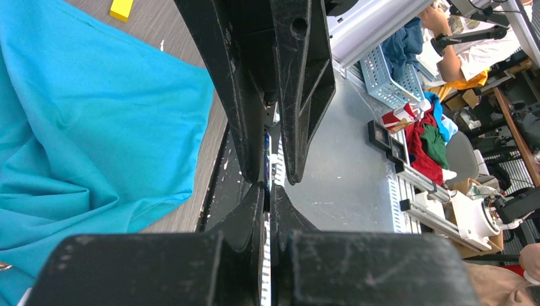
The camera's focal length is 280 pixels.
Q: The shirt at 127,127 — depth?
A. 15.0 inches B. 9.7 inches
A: A.
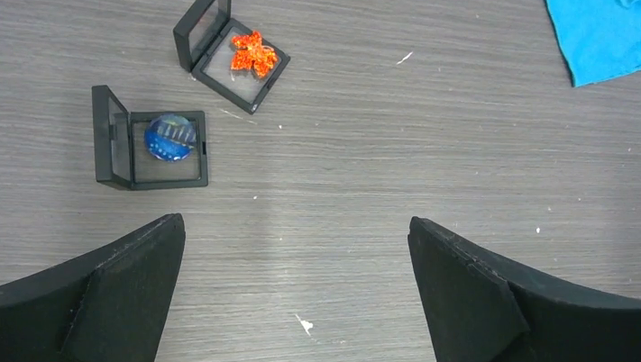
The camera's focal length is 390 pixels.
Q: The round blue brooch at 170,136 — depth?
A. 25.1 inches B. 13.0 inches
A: B.
